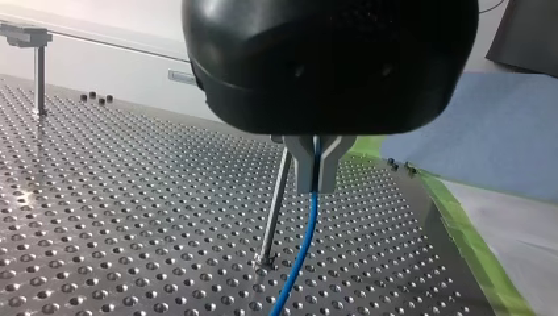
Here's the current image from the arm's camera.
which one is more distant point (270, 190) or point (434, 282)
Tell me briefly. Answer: Point (270, 190) is further away.
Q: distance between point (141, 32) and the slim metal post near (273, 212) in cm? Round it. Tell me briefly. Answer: Around 123 centimeters, point to point.
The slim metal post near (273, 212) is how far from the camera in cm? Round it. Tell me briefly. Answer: Somewhere near 32 centimeters.
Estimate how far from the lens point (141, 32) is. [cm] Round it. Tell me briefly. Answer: Approximately 134 centimeters.
